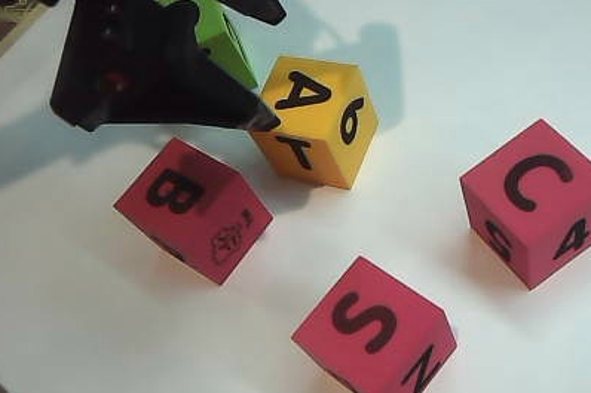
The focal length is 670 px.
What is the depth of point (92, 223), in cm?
42.6
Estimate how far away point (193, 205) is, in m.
0.351
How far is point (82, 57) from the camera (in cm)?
23.8
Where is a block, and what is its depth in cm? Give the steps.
Location: (538, 197)
Edges: (501, 148), (578, 253)
Size in pixels = sqrt((578 - 501)**2 + (253 - 148)**2) = 130 px
Real size ~ 6.6 cm
Distance = focal length * real size / size in pixels = 670 * 6.6 / 130 = 34.0 cm
